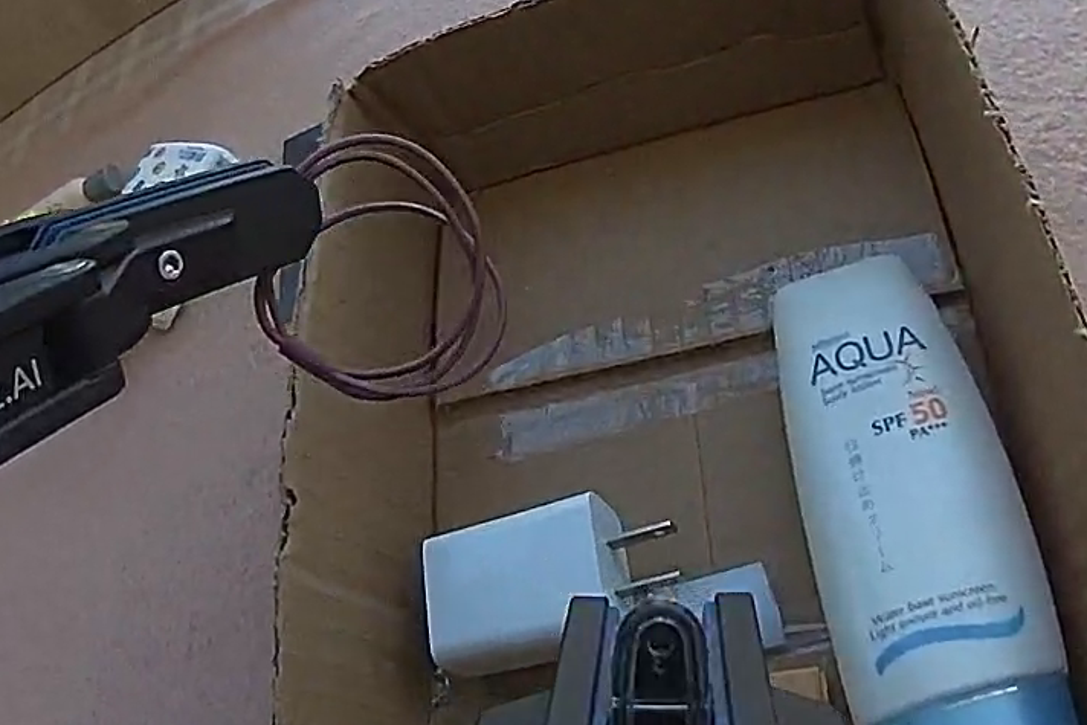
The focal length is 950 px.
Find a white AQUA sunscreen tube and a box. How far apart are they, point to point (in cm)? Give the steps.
White AQUA sunscreen tube: pixel (907, 484), depth ~ 19.3 cm
Box: pixel (961, 57), depth ~ 20.2 cm
Offset in the image plane ~ 9.9 cm
Depth offset = 20.2 - 19.3 = 0.9 cm
Distance = sqrt(offset in the image plane**2 + depth offset**2) = sqrt(9.9**2 + 0.9**2) = 9.9 cm
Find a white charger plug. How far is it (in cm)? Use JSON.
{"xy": [518, 583], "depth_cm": 21.7}
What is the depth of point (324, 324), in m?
0.23
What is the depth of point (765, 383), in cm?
24.5
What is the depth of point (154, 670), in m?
0.28
